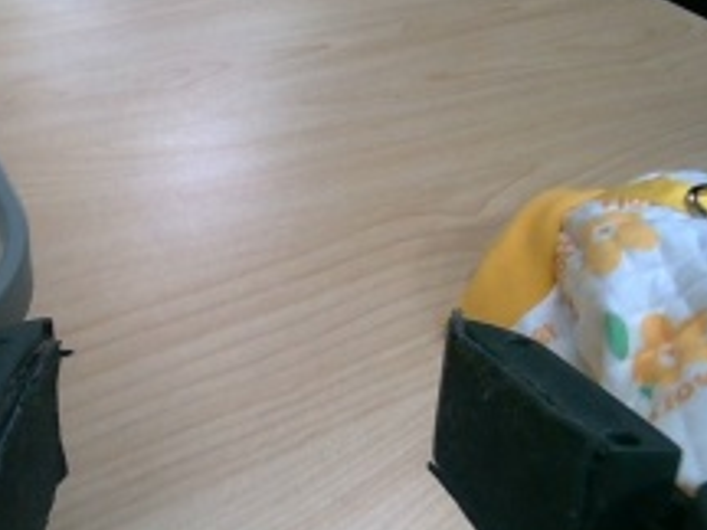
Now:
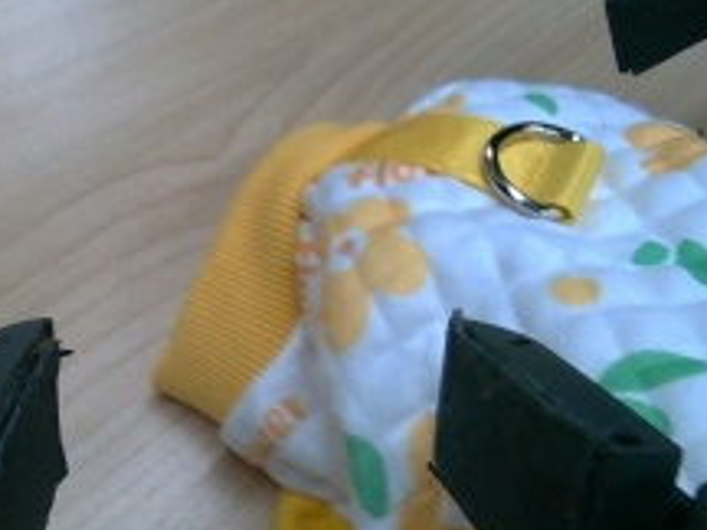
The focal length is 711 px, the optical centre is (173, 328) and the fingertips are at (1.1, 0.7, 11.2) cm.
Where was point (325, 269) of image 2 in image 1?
[587, 245]
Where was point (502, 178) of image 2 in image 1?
[699, 207]
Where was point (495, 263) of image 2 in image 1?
[697, 239]
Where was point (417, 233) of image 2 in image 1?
[649, 225]
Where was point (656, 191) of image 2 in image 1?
out of view
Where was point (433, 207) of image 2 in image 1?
[657, 216]
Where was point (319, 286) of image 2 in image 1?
[578, 258]
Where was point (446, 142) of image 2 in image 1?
[660, 191]
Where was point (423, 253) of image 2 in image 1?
[654, 233]
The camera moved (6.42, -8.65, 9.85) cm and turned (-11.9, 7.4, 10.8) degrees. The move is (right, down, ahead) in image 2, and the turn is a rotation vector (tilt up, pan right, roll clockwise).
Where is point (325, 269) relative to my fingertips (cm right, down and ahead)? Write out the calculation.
Match in image 1: (587, 245)
Lens distortion: small
With the camera's turn undone = (587, 245) rotated by (11.9, -7.4, -10.8) degrees = (456, 31)
Shift in y = 31 − 269 = -238 px
Pixels from centre = 31 − 328 = -297 px
Depth = (focal length × move down − pixels from centre × move ahead) ÷ shift = (711 × (-8.65) − (-297) × 9.85) ÷ (-238) = (-6150.15 − (-2925.45)) ÷ (-238) = -3224.7 ÷ (-238) = 13.5 cm
Right of the camera = (x − centre x) × depth ÷ focal length = (325 − 173) × 13.5 ÷ 711 = 2.9 cm
Down from the camera = (y − centre y) × depth ÷ focal length = (269 − 328) × 13.5 ÷ 711 = -1.1 cm
Offset = (right, down, depth) − fingertips = (2.9, -1.1, 13.5) − (1.1, 0.7, 11.2) = (1.8, -1.8, 2.3) cm
Is that point where the fingertips would close? no
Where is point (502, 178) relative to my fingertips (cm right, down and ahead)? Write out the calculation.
Match in image 1: (699, 207)
Lens distortion: small
With the camera's turn undone = (699, 207) rotated by (11.9, -7.4, -10.8) degrees = (555, -25)
Shift in y = -25 − 178 = -203 px
Pixels from centre = -25 − 328 = -353 px
Depth = (focal length × move down − pixels from centre × move ahead) ÷ shift = (711 × (-8.65) − (-353) × 9.85) ÷ (-203) = (-6150.15 − (-3477.05)) ÷ (-203) = -2673.1 ÷ (-203) = 13.2 cm
Right of the camera = (x − centre x) × depth ÷ focal length = (502 − 173) × 13.2 ÷ 711 = 6.1 cm
Down from the camera = (y − centre y) × depth ÷ focal length = (178 − 328) × 13.2 ÷ 711 = -2.8 cm
Offset = (right, down, depth) − fingertips = (6.1, -2.8, 13.2) − (1.1, 0.7, 11.2) = (5.0, -3.5, 2.0) cm
Is that point where the fingertips would close? no
